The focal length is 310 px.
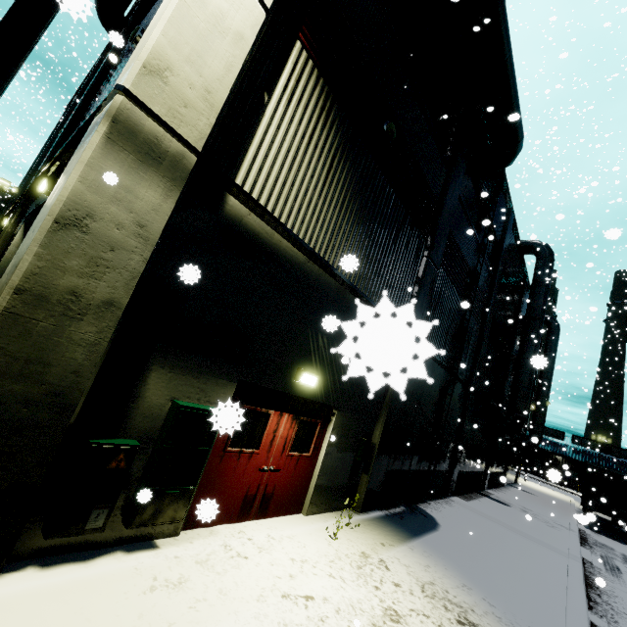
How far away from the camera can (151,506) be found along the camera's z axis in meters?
4.01

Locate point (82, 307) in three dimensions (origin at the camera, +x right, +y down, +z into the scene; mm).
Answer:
(-2382, -66, 3236)

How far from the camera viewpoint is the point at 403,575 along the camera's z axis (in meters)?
5.66

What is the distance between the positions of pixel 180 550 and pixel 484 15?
44.6 feet

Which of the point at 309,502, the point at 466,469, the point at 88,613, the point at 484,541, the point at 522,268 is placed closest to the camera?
the point at 88,613

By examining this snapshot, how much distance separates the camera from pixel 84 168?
312 cm

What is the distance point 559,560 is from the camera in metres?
9.97

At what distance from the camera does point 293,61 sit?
5.18m

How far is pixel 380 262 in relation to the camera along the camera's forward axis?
7.89 m

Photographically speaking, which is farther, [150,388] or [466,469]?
[466,469]

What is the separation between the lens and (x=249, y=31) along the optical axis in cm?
430

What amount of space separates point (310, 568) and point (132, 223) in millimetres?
5536

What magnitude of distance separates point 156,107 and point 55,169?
3.87 meters

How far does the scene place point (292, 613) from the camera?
3834mm

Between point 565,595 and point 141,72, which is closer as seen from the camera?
point 141,72

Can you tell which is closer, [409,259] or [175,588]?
[175,588]

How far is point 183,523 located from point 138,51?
6215 millimetres

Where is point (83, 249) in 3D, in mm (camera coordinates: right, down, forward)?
(-2337, -653, 3189)

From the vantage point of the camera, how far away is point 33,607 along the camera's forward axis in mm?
2824

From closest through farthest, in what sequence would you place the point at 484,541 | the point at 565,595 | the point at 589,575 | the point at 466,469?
the point at 565,595, the point at 484,541, the point at 589,575, the point at 466,469

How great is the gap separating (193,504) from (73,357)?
3.00 m

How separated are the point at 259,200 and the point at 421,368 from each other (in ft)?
16.6

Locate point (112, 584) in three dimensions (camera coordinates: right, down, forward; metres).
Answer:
(-2.15, 2.90, 3.35)
